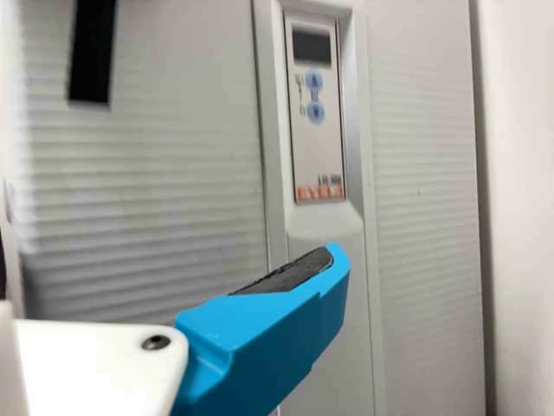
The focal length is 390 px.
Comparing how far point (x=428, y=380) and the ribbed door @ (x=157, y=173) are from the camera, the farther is point (x=428, y=380).
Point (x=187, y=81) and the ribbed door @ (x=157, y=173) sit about 0.039 metres from each other.
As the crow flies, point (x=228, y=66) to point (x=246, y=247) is 0.077 metres.
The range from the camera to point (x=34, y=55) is 0.137 metres.
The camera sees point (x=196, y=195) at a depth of 0.162 metres.
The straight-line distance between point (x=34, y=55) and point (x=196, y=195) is 0.075 metres.
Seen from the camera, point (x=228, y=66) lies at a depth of 0.163 metres.
